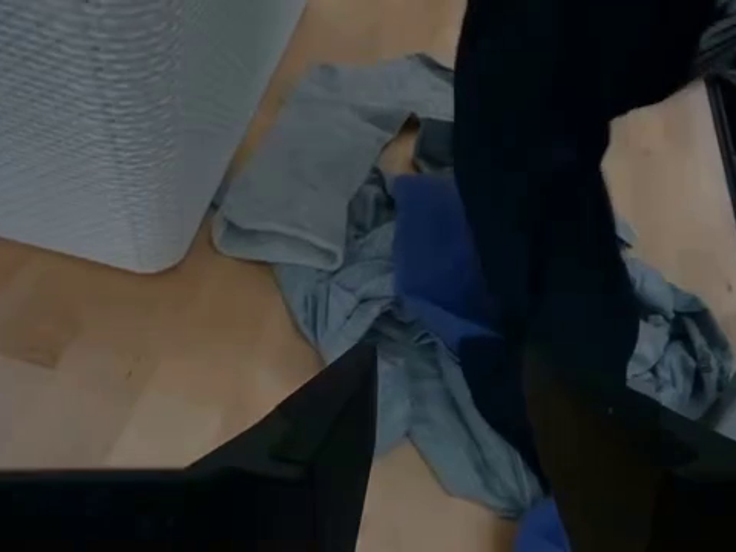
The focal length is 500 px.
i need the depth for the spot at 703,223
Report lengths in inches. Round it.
~17 inches.

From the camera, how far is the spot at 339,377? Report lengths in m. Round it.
~0.09 metres.

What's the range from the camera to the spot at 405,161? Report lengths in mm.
~387 millimetres.

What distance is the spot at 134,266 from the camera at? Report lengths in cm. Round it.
~28 centimetres.

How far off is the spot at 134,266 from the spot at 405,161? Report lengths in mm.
~207 millimetres.

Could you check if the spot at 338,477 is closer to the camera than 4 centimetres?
No.

